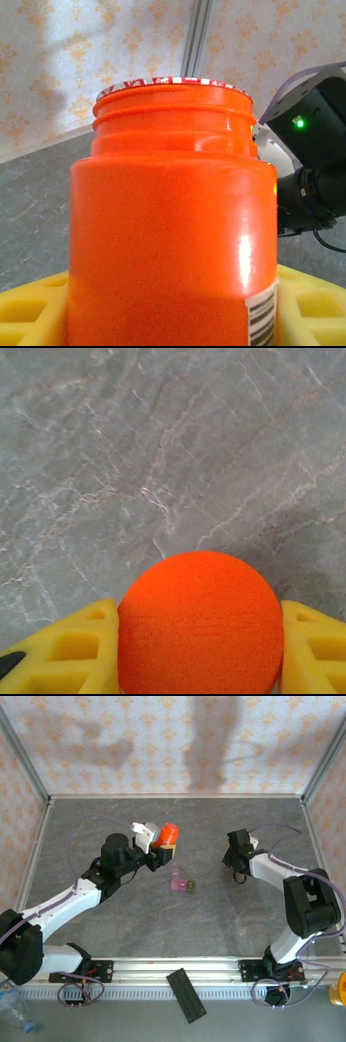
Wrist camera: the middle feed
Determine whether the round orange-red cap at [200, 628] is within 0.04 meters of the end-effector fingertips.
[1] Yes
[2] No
[1]
